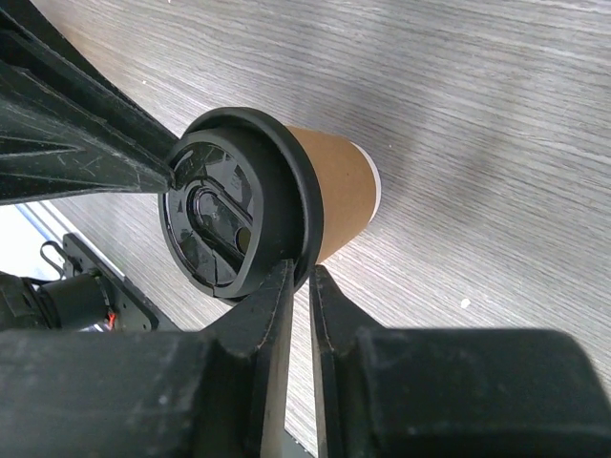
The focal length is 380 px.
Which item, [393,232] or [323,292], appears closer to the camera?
[323,292]

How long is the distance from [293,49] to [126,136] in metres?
0.13

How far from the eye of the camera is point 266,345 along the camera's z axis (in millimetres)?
72

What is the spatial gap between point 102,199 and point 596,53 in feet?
1.45

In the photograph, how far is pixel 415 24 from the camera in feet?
0.62

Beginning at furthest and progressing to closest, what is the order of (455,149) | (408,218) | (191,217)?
1. (408,218)
2. (455,149)
3. (191,217)

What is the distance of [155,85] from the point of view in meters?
0.32

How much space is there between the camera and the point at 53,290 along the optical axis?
0.40 m

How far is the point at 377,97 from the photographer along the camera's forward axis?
0.687 ft

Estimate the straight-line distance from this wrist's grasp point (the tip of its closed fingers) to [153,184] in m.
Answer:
0.07

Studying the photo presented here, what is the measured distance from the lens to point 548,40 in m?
0.16

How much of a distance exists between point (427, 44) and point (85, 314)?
0.42m

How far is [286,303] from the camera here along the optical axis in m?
0.11

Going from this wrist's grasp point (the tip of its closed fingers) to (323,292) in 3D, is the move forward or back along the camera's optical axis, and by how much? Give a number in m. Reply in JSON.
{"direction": "back", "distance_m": 0.041}

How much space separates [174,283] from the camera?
0.37 metres

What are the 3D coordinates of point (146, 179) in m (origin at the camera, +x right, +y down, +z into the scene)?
(-0.067, -0.020, 0.154)

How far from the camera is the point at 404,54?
0.20 metres

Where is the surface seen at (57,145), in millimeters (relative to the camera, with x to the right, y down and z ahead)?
(-92, -31, 136)

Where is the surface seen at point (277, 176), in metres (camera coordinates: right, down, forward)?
(-0.011, -0.019, 0.139)

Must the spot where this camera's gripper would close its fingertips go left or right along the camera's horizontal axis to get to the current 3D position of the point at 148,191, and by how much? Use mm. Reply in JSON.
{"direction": "left", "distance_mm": 66}

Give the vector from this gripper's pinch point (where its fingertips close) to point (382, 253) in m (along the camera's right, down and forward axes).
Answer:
(0.049, -0.003, 0.079)

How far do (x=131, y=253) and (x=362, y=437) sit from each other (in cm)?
41.2

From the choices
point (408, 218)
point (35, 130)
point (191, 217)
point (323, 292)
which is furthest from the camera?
point (408, 218)

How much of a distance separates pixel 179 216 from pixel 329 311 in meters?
0.10

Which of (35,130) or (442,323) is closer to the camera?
(35,130)

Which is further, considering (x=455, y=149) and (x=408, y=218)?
(x=408, y=218)
